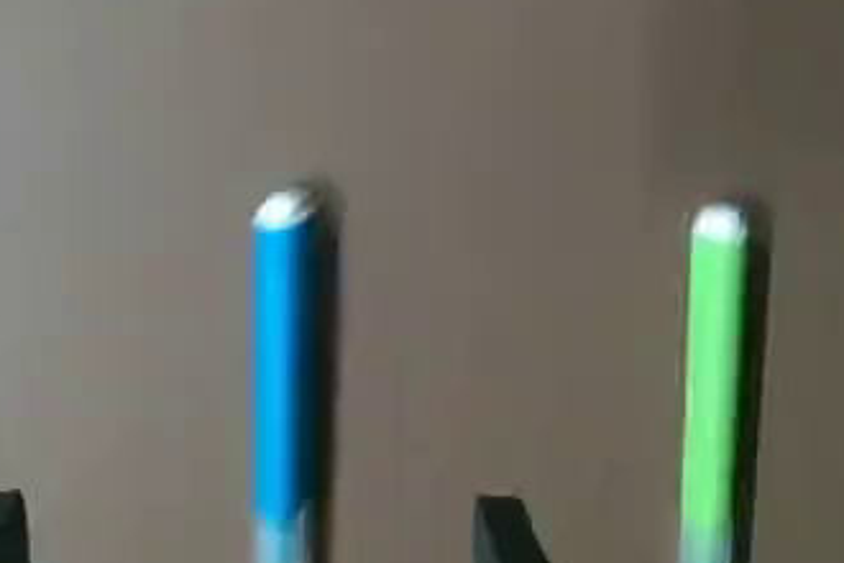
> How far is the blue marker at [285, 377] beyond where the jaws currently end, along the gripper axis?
About 0.14 meters
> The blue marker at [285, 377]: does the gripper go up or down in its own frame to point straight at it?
Down
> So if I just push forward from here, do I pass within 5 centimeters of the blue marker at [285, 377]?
Yes
